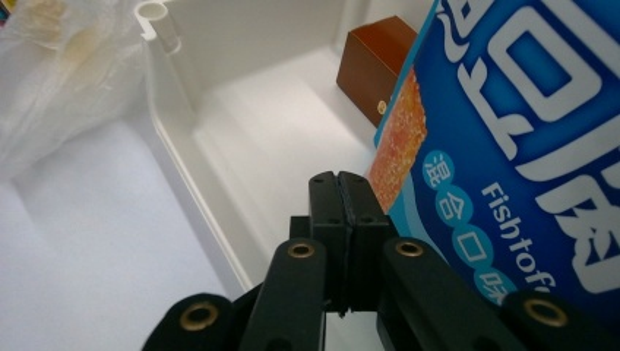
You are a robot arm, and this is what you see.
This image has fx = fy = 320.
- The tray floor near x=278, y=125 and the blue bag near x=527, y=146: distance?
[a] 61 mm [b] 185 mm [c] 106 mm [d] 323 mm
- b
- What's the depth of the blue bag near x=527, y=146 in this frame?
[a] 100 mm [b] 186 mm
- a
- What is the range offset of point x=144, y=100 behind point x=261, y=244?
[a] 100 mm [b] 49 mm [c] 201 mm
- b
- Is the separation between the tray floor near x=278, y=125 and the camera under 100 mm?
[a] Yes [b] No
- b
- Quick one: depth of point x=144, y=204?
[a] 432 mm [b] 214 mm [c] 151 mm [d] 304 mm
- b
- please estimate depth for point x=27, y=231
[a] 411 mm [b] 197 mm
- b
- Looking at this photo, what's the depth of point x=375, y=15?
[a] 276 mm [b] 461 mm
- a
